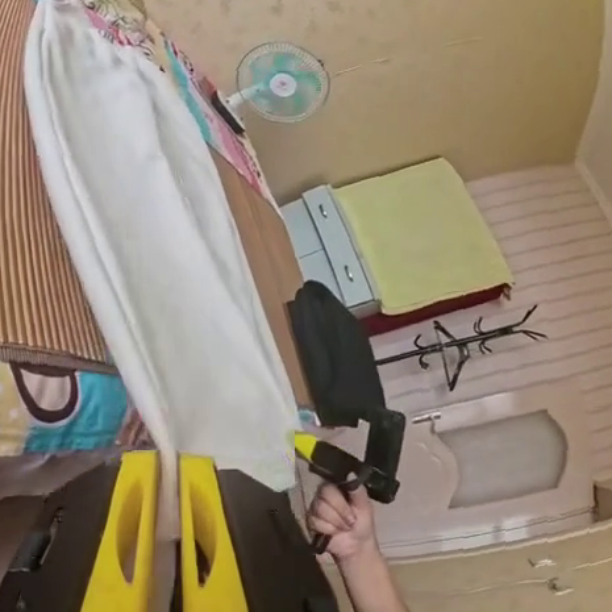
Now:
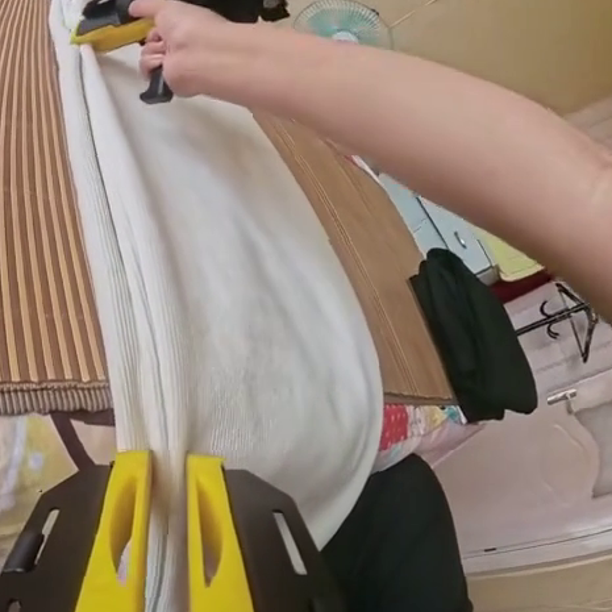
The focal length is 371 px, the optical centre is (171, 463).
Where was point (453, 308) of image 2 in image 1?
[318, 331]
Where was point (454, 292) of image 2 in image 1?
[321, 318]
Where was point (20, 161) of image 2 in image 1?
[0, 183]
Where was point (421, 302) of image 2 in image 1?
[293, 324]
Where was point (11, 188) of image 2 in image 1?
out of view
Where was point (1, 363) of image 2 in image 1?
out of view
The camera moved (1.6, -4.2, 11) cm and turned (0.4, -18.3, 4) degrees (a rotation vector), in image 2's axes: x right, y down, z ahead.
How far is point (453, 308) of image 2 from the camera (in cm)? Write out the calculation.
Same point in image 1: (318, 331)
Lens distortion: too large to triangulate
Depth ≈ 59.1 cm
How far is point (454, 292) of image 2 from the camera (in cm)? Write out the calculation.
Same point in image 1: (321, 318)
Lens distortion: too large to triangulate
Depth ≈ 58.1 cm
